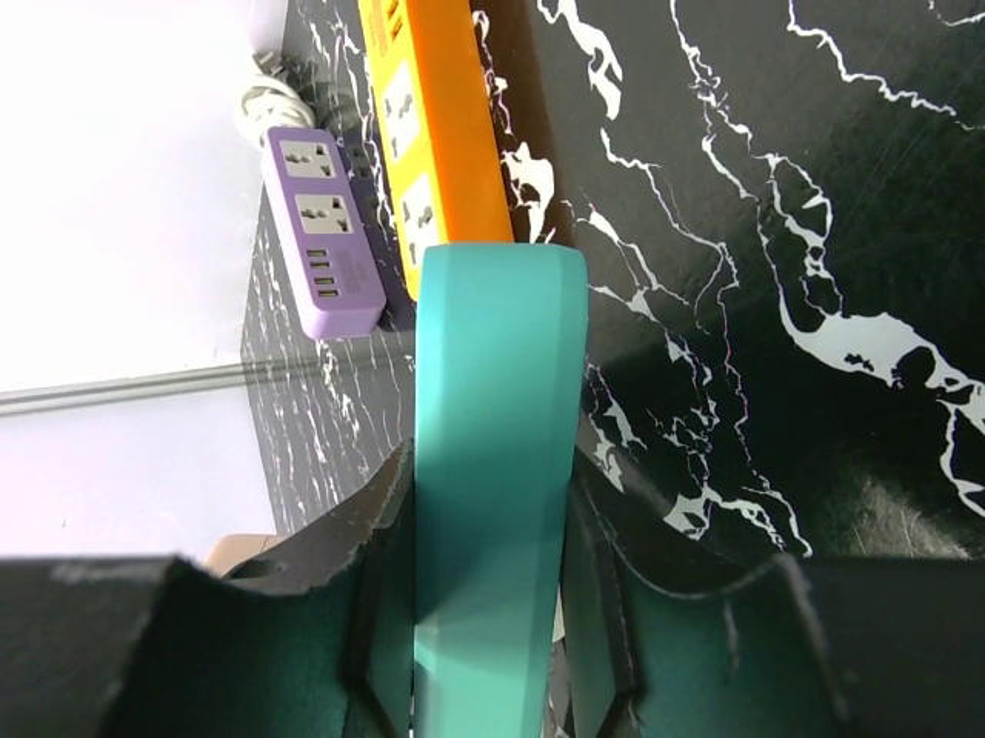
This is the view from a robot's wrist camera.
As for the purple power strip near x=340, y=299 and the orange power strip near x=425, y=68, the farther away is the purple power strip.
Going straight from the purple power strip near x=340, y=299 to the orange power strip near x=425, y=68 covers 16.6 cm.
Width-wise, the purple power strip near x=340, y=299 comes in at 5.3 cm.
